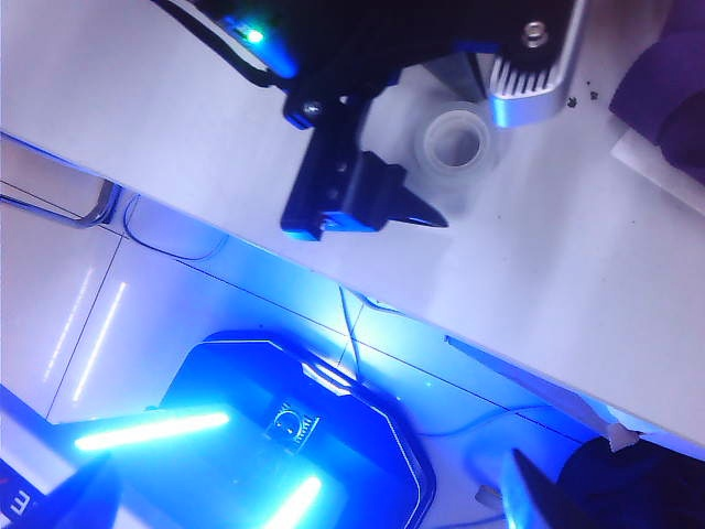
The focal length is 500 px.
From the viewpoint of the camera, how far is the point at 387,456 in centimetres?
92.9

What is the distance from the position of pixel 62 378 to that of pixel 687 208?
4.276ft

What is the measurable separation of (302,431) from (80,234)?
2.412 feet

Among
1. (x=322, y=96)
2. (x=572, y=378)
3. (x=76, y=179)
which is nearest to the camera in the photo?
(x=322, y=96)

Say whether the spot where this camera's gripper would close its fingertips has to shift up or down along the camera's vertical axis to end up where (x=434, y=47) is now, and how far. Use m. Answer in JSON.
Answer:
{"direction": "up", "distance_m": 0.109}

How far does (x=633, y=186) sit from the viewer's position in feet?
0.90

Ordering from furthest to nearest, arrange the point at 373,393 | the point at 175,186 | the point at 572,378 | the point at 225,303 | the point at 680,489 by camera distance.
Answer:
the point at 225,303 → the point at 373,393 → the point at 680,489 → the point at 175,186 → the point at 572,378

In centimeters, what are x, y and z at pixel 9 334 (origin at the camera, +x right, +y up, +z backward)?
(-85.5, -17.5, -122.9)

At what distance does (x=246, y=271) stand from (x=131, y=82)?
77.9 cm

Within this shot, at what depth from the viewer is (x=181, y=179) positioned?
0.33 metres

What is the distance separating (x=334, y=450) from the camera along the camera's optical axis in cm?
91.6

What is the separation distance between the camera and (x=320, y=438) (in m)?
0.92

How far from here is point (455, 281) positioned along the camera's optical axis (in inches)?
11.36

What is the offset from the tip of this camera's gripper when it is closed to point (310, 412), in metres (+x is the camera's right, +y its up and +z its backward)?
(-0.082, -0.242, -0.838)

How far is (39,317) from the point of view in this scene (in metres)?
1.22

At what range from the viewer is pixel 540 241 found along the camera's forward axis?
28.1 centimetres

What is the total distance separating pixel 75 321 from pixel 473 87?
1.20 meters

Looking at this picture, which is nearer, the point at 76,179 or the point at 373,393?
the point at 373,393

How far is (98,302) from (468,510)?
932 mm

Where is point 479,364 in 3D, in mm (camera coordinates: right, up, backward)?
(237, -199, -984)

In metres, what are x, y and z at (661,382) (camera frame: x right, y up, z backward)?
(0.156, -0.062, -0.260)

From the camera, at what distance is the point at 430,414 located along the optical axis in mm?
1001

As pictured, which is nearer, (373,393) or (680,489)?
(680,489)

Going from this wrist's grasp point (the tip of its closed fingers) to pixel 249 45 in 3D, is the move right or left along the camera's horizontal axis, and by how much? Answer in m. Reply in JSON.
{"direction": "left", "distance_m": 0.031}

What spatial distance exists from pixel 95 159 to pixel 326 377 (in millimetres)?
729

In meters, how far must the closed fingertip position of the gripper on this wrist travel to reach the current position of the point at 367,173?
0.12

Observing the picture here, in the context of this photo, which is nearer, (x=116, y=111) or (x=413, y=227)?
(x=413, y=227)
